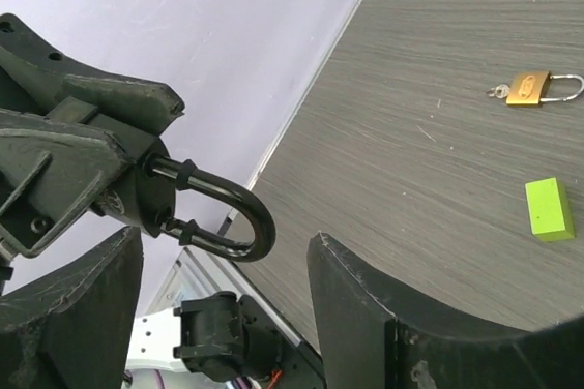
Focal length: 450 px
**Am I to the right of the brass padlock, meaning I should slide left? Answer yes or no.**
no

**How far off is the brass padlock from whoever took this picture? Tell me briefly.**
Somewhere near 17.6 inches.

**Side offset from my fingertips to the green block? Tell me briefly.**
10.9 inches right, roughly.

